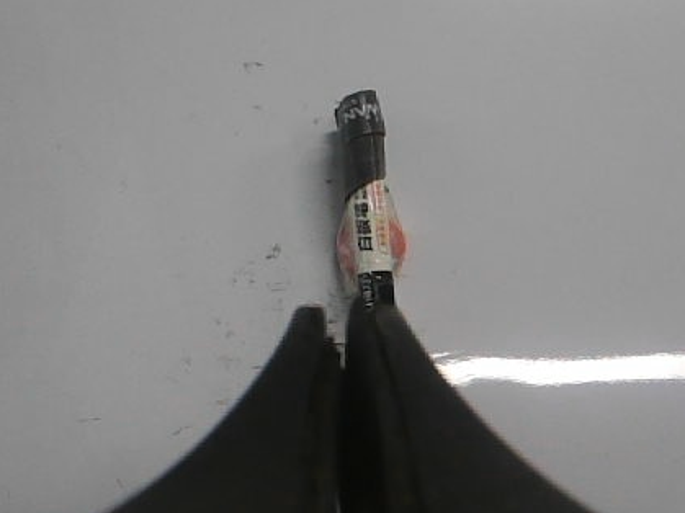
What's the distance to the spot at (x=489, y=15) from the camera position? 37.3 centimetres
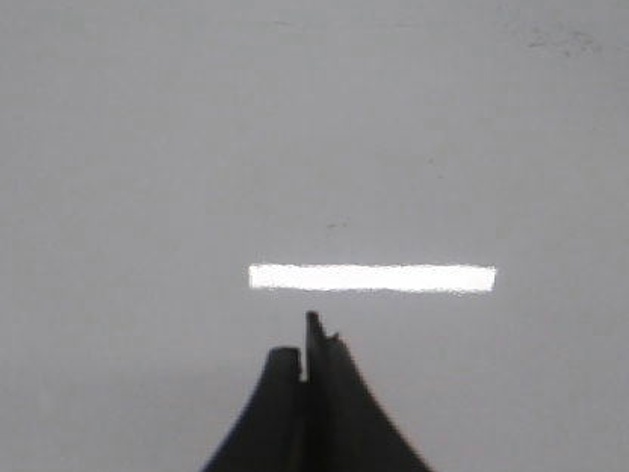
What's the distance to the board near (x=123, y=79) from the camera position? 34.7 centimetres
